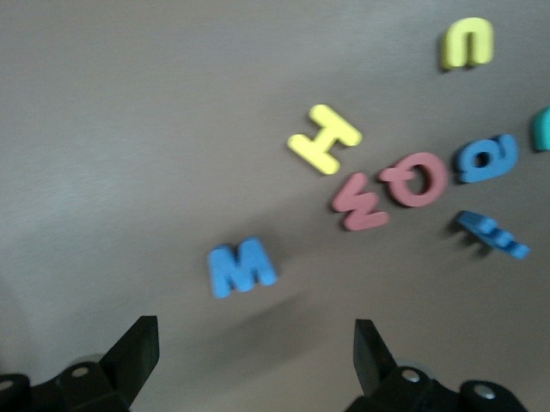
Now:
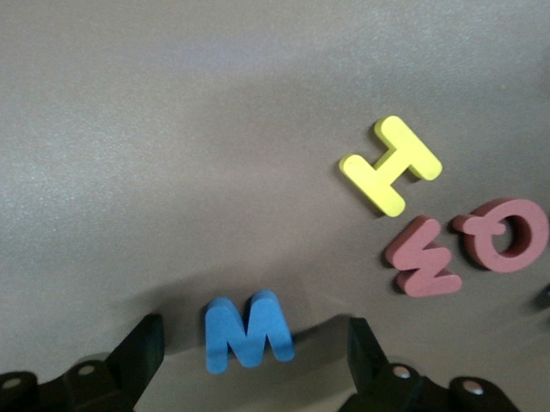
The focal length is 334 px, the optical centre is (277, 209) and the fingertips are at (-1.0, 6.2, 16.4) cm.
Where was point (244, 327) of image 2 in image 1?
[237, 263]
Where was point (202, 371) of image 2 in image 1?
[210, 298]
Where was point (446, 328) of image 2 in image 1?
[384, 253]
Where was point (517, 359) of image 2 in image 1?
[443, 272]
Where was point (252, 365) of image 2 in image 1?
[246, 289]
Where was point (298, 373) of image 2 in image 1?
[280, 292]
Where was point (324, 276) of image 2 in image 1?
[290, 222]
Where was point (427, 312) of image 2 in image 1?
[368, 242]
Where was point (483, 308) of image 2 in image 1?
[409, 235]
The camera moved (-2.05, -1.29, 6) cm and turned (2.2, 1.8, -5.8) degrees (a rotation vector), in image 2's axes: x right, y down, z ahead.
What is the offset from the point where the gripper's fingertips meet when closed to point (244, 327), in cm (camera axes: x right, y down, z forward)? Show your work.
In image 1: (237, 263)
Lens distortion: small
Corrected for the turn = (237, 263) rotated by (-2.2, -1.8, 5.8) degrees = (220, 272)
Disparity in y = 272 - 327 = -55 px
Pixels from centre = 272 - 209 = 63 px
Depth = (focal length * move down - pixels from centre * move ahead) / disparity = (334 * (-1.29) - 63 * 6) / (-55) = (-430.86 - 378) / (-55) = -808.86 / (-55) = 14.7 cm
Right of the camera = (x - centre x) * depth / focal length = (244 - 277) * 14.7 / 334 = -1.5 cm
Down from the camera = (y - centre y) * depth / focal length = (327 - 209) * 14.7 / 334 = 5.2 cm
Offset = (right, down, depth) - fingertips = (-1.5, 5.2, 14.7) - (-1.0, 6.2, 16.4) = (-0.5, -1.0, -1.7) cm
Is that point where the fingertips would close? maybe
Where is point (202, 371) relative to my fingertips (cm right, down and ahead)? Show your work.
In image 1: (210, 298)
Lens distortion: small
Corrected for the turn = (210, 298) rotated by (-2.2, -1.8, 5.8) degrees = (189, 305)
Disparity in y = 305 - 371 = -66 px
Pixels from centre = 305 - 209 = 96 px
Depth = (focal length * move down - pixels from centre * move ahead) / disparity = (334 * (-1.29) - 96 * 6) / (-66) = (-430.86 - 576) / (-66) = -1006.86 / (-66) = 15.3 cm
Right of the camera = (x - centre x) * depth / focal length = (202 - 277) * 15.3 / 334 = -3.4 cm
Down from the camera = (y - centre y) * depth / focal length = (371 - 209) * 15.3 / 334 = 7.4 cm
Offset = (right, down, depth) - fingertips = (-3.4, 7.4, 15.3) - (-1.0, 6.2, 16.4) = (-2.4, 1.2, -1.1) cm
Is that point where the fingertips would close? maybe
